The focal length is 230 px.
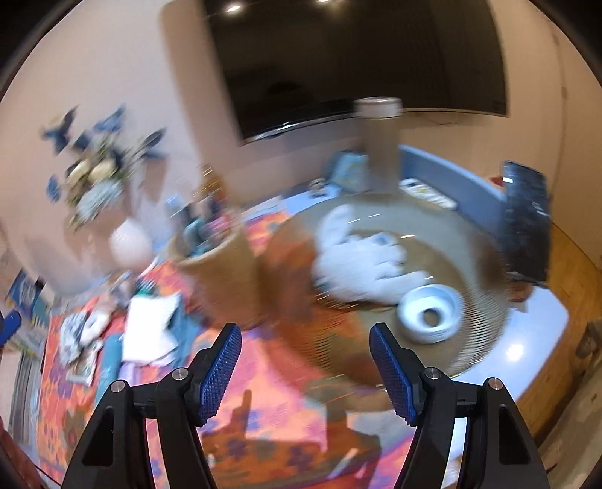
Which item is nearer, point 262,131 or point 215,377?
point 215,377

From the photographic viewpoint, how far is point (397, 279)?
0.254 meters

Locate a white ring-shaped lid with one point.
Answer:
(429, 312)

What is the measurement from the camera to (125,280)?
1.009 feet

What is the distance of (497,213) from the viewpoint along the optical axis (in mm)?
272

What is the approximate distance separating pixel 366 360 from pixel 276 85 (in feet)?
1.416

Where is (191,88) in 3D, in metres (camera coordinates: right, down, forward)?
(-0.224, -0.357, 0.321)

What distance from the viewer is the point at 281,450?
0.538 ft

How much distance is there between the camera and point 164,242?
1.642 feet

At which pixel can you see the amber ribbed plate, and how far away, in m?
(474,331), 0.193 m

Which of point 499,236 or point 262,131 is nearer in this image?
point 499,236

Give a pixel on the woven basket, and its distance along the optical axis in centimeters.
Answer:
(222,278), 21.3 centimeters

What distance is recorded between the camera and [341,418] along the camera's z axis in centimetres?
17.7

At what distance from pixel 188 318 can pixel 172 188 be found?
1.039 feet

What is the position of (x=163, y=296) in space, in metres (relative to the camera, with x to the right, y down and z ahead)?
(-0.242, 0.052, 0.347)

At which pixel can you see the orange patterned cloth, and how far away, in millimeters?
(263, 399), 206 millimeters

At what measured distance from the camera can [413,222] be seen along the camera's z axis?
12.27 inches

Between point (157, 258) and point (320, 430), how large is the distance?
0.458m

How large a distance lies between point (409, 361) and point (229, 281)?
0.182 metres

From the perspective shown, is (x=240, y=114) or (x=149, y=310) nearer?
(x=149, y=310)

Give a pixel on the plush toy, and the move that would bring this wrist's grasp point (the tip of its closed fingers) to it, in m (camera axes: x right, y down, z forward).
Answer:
(361,263), offset (0.062, -0.040, 0.119)

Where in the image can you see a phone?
[527, 222]

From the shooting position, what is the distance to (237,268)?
0.715 ft
